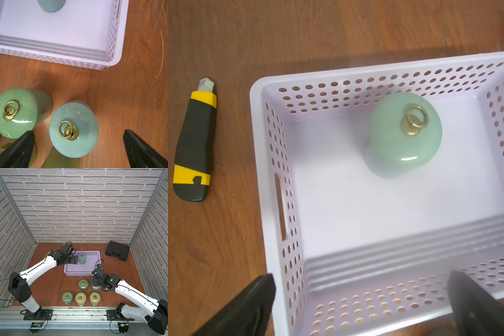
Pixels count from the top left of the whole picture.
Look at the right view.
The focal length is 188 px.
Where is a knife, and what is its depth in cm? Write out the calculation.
Location: (194, 139)
Edge pixels: (190, 201), (200, 80)
Span in the image = sqrt((200 - 190)^2 + (201 - 80)^2) = 121 px
Actual span ≈ 16.1 cm
Distance = focal length * actual span / span in the image = 188 * 16.1 / 121 = 25.0 cm
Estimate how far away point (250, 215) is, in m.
0.26
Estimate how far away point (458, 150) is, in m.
0.29
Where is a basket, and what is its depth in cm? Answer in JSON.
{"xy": [389, 68], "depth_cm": 21.8}
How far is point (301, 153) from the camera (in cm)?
27.2
